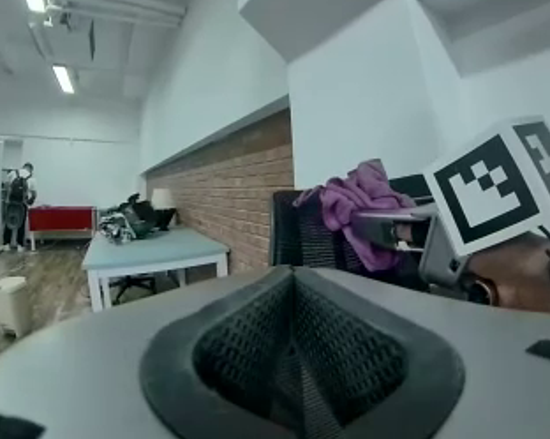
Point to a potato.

not in this picture

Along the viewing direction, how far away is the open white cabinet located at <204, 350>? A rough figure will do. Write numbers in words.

open white cabinet not visible

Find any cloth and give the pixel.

<344, 208>

